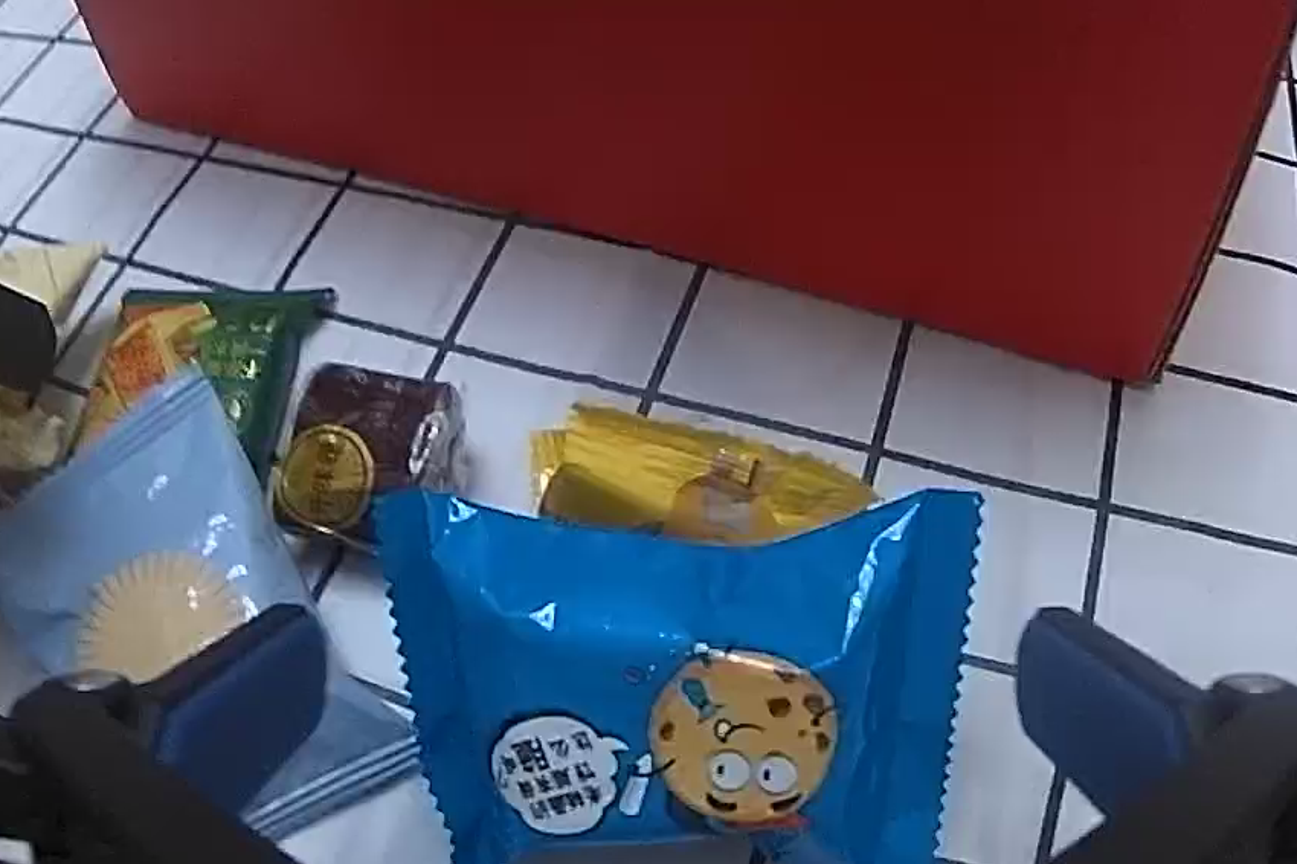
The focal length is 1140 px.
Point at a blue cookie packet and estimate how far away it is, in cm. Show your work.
Position in the image: (603, 687)
Endpoints: (413, 699), (956, 697)
Size in pixels = √((956 − 413)² + (699 − 697)²) = 543 px
Real size ≈ 7.7 cm
Depth = focal length × real size / size in pixels = 1140 × 7.7 / 543 = 16.2 cm
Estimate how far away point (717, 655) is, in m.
0.148
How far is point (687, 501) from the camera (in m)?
0.179
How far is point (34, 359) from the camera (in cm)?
20.0
